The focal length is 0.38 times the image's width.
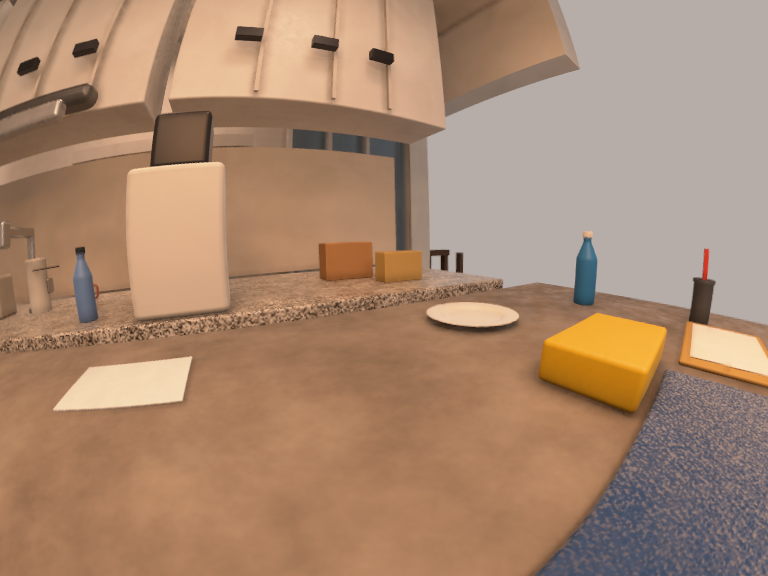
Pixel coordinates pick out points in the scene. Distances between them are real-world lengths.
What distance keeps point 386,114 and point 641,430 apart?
4.533 feet

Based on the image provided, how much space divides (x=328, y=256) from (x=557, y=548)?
46.26 inches

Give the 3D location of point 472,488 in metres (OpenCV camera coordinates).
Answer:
(0.069, 0.157, 0.185)

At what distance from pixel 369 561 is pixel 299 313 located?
2.298 feet

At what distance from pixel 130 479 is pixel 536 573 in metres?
0.315

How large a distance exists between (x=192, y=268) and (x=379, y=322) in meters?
0.488

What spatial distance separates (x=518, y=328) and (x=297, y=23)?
4.762 ft

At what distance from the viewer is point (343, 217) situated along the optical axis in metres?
1.662

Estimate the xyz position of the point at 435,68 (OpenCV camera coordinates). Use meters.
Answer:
(0.279, -1.189, 1.264)

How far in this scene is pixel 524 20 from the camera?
1.146 m

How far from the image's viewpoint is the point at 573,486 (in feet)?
0.532

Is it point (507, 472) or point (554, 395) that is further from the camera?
point (554, 395)

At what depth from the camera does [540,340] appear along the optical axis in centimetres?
49.5

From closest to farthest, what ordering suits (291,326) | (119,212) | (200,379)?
(200,379) → (291,326) → (119,212)

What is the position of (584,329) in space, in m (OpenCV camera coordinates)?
(0.296, 0.061, 0.361)

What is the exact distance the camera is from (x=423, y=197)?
2.540m

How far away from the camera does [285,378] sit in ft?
1.252

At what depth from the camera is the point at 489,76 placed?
1.520 metres

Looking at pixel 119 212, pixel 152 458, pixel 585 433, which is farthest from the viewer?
pixel 119 212

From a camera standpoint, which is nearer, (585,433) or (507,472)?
(507,472)

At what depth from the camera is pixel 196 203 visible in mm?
609

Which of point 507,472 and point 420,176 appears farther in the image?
point 420,176

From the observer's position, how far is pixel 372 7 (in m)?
1.024
